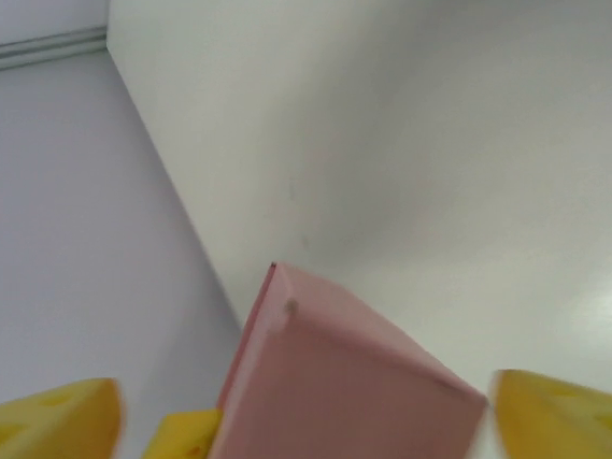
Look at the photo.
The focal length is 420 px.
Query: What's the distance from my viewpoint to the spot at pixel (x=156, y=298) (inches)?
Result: 26.8 inches
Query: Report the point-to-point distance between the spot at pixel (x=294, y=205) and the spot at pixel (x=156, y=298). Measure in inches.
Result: 14.3 inches
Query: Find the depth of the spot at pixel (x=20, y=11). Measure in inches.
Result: 22.7 inches
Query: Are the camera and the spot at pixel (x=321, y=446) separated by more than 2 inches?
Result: yes
